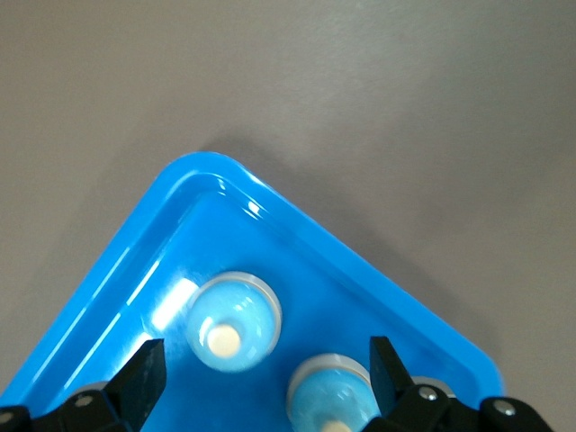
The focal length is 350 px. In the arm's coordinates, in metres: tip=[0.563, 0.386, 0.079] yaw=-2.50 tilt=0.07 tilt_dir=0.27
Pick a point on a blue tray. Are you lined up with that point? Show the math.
Blue tray: pixel (207, 220)
Where the gripper would land: (281, 291)
Gap right in the picture ≈ -0.050 m
Gap up in the picture ≈ 0.051 m
Picture right, in the arm's axes = (cos(yaw), sin(yaw)) = (cos(-2.50), sin(-2.50)) = (-0.801, -0.598)
Picture up, in the arm's axes = (-sin(yaw), cos(yaw)) = (0.598, -0.801)
Move = gap right * picture right + gap up * picture up = -0.050 * (-0.801, -0.598) + 0.051 * (0.598, -0.801) = (0.071, -0.011) m
Target = tip + move = (0.563, 0.386) + (0.071, -0.011) = (0.634, 0.375) m
Length of the move = sqrt(0.071^2 + (-0.011)^2) = 0.072 m
Lined up (within 0.02 m)? 0.072 >= 0.02, so no
